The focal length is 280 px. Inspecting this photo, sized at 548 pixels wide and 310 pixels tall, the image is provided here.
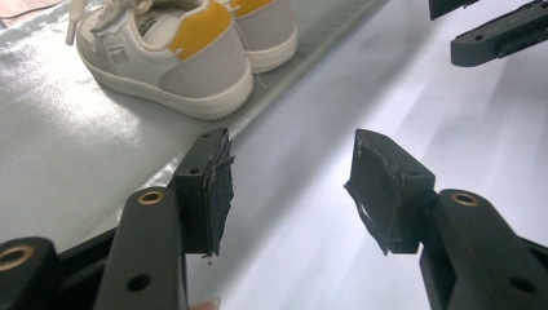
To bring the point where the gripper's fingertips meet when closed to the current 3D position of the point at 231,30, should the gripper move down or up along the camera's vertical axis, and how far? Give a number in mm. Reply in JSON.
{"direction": "up", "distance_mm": 86}

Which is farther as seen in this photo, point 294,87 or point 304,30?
point 304,30

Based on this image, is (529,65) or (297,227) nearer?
(297,227)

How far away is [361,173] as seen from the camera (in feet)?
0.33

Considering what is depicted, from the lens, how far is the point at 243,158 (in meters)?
0.19

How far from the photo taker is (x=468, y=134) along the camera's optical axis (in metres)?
0.19

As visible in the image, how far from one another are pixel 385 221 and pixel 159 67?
15.6 centimetres

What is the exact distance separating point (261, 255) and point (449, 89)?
191 millimetres

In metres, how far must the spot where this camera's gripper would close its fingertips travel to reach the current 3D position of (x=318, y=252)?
0.06

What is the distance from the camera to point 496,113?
8.05 inches

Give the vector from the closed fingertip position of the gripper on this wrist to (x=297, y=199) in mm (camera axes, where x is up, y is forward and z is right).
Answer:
(-20, 59, 5)

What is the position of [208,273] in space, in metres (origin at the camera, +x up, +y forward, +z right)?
(-0.063, 0.150, -0.035)

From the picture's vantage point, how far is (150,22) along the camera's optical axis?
193 millimetres

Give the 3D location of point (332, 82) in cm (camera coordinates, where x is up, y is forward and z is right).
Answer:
(5.9, 22.7, 4.8)

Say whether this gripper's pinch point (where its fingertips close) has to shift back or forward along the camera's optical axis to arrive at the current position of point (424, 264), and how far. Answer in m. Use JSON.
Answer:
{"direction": "back", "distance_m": 0.040}

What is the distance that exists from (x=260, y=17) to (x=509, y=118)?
0.19 metres

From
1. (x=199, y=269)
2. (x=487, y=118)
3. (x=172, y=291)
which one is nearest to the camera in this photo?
(x=172, y=291)

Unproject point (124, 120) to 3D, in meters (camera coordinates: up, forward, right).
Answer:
(0.026, 0.209, -0.112)

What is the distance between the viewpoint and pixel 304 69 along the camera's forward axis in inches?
9.11

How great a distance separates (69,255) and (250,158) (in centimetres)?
13.0

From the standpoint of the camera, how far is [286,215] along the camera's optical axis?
16.7 cm

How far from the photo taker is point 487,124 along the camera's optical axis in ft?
0.65

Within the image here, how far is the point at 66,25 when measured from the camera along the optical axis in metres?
0.28

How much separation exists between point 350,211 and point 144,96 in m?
0.17

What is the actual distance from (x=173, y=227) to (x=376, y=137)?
73mm

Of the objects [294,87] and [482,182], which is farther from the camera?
[294,87]

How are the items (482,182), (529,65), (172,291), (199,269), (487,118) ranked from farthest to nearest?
(529,65), (487,118), (482,182), (199,269), (172,291)
